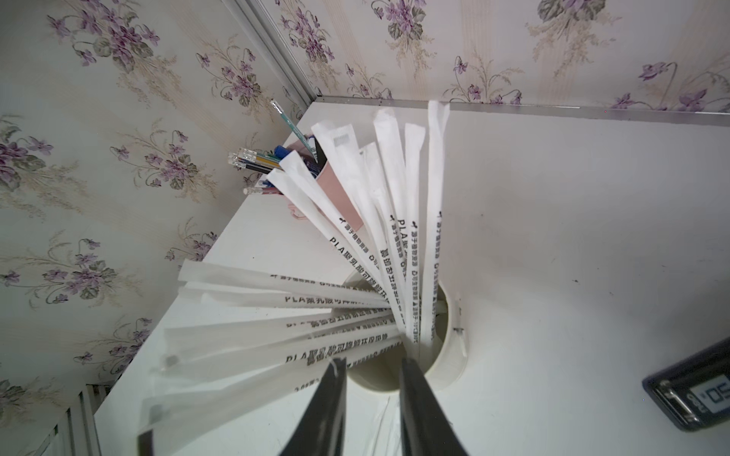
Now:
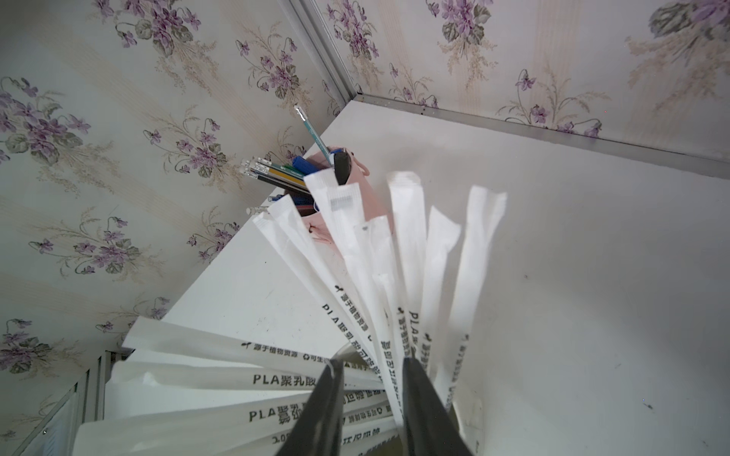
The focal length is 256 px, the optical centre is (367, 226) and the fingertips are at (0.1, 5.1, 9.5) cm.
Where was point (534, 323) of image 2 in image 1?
[491, 246]
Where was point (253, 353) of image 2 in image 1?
[281, 281]
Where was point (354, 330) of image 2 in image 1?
[357, 256]
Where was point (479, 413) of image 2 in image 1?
[462, 321]
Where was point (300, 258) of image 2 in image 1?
[309, 201]
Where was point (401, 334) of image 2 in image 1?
[395, 238]
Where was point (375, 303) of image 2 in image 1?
[373, 216]
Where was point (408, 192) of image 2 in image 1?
[387, 124]
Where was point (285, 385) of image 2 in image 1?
[310, 303]
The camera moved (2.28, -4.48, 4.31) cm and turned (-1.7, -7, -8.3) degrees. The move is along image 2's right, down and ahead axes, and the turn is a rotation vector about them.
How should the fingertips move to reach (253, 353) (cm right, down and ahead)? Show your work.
In image 1: (281, 281)
Lens distortion: small
With the camera's turn undone = (281, 281) rotated by (1.7, 7, 8.3) degrees = (309, 261)
Shift in y = 261 − 353 = -92 px
Pixels from centre = 261 − 226 = 35 px
Depth = (focal length × move down − pixels from centre × move ahead) / shift = (256 × (-4.48) − 35 × 4.31) / (-92) = (-1146.88 − 150.85) / (-92) = -1297.73 / (-92) = 14.1 cm
Right of the camera ≈ -6.3 cm
Down from the camera ≈ 6.6 cm
From the fingertips = (right, down, depth) − fingertips = (-6.3, 6.6, 14.1) − (0.1, 5.1, 9.5) = (-6.4, 1.5, 4.6) cm
Between the fingers? no
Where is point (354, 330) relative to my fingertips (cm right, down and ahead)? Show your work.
In image 1: (357, 256)
Lens distortion: small
With the camera's turn undone = (357, 256) rotated by (1.7, 7, 8.3) degrees = (385, 249)
Shift in y = 249 − 330 = -81 px
Pixels from centre = 249 − 226 = 23 px
Depth = (focal length × move down − pixels from centre × move ahead) / shift = (256 × (-4.48) − 23 × 4.31) / (-81) = (-1146.88 − 99.13) / (-81) = -1246.01 / (-81) = 15.4 cm
Right of the camera ≈ -0.8 cm
Down from the camera ≈ 5.9 cm
From the fingertips = (right, down, depth) − fingertips = (-0.8, 5.9, 15.4) − (0.1, 5.1, 9.5) = (-0.9, 0.8, 5.9) cm
Between the fingers? no
